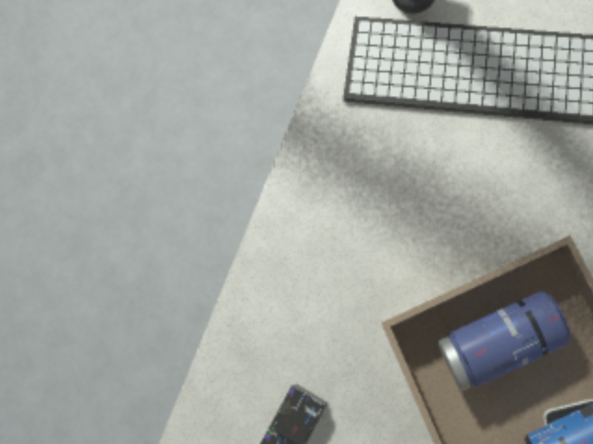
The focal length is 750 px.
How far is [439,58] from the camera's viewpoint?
1.044 meters

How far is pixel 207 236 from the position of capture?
1878 millimetres

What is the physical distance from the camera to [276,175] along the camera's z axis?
1082 mm

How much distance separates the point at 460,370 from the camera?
3.003ft

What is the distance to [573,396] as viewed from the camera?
37.77 inches

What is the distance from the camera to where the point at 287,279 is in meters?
1.056
